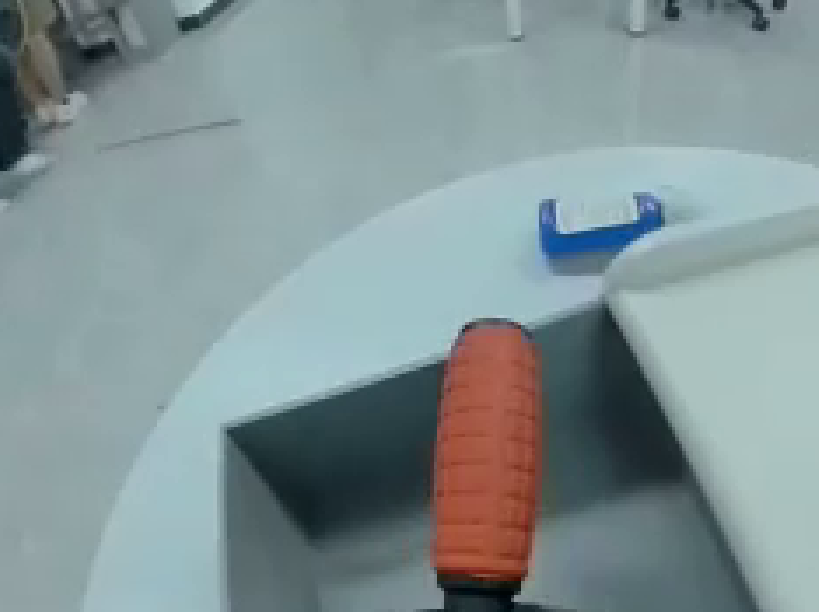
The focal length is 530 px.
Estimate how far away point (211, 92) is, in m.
2.021
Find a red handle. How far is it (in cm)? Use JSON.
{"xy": [488, 400], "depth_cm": 12.2}
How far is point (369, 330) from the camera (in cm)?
26.2
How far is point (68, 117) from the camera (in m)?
2.164
